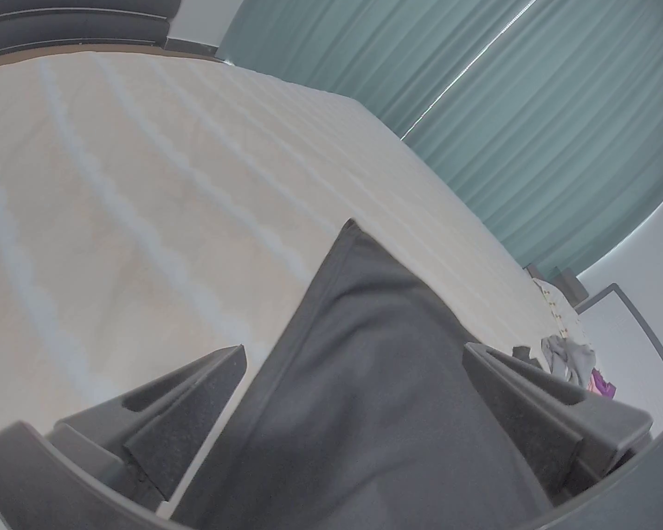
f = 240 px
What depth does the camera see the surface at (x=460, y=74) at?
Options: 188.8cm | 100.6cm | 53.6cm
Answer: 100.6cm
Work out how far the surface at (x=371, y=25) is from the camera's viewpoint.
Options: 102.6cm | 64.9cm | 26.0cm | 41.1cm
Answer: 102.6cm
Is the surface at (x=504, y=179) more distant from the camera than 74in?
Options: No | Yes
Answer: No
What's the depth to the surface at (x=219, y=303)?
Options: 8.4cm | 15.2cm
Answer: 15.2cm
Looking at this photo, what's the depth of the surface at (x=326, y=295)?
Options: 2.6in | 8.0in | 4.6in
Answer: 8.0in
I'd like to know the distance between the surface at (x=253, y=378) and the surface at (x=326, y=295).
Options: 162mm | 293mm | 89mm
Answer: 89mm
